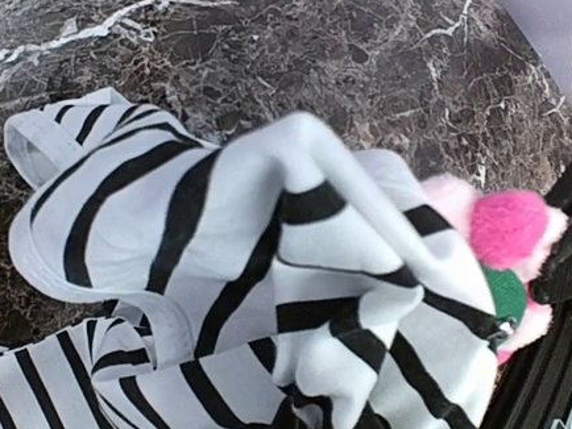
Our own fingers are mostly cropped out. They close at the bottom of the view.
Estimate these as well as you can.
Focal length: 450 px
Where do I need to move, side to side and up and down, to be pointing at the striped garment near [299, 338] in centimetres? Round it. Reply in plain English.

Correction is 0 cm left and 3 cm up.

